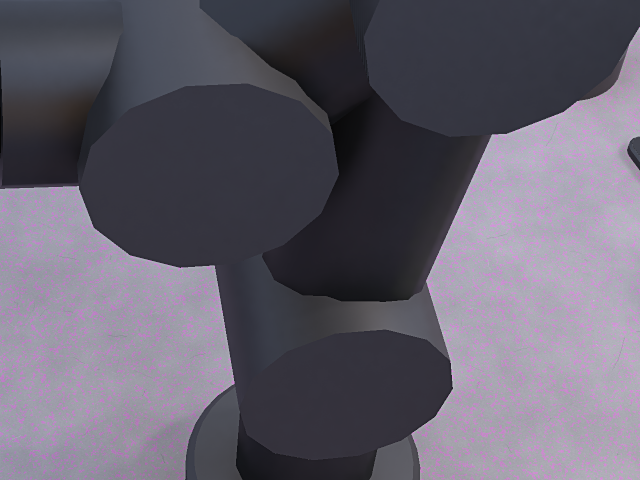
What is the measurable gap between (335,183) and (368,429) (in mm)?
126

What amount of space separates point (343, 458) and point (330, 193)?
0.528ft

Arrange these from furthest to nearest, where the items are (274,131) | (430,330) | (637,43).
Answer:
(637,43), (430,330), (274,131)

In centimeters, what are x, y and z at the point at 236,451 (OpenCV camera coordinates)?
(-4.1, 10.3, 65.0)

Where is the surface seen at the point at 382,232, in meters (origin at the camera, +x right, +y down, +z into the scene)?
(0.023, -0.003, 0.487)

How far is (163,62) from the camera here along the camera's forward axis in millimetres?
427

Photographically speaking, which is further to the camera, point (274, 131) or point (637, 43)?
point (637, 43)

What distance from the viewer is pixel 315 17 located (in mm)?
425

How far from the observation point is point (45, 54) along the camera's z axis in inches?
17.11

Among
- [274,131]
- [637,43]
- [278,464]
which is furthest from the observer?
[637,43]

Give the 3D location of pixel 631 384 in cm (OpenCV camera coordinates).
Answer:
(17.4, 8.1, 74.4)

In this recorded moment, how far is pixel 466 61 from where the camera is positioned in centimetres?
41.2

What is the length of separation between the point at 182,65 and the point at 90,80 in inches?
1.37

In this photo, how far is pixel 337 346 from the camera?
50.9 centimetres

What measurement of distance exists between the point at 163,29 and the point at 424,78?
0.292ft

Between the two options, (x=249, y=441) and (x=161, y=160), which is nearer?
(x=161, y=160)

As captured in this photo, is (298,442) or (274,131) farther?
(298,442)

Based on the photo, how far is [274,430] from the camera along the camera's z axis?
544 millimetres

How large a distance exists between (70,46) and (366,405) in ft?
0.641

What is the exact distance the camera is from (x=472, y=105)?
0.427 m

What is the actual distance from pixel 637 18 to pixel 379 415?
8.27 inches

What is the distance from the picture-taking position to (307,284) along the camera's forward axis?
0.514 meters

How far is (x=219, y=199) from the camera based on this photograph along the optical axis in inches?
18.00
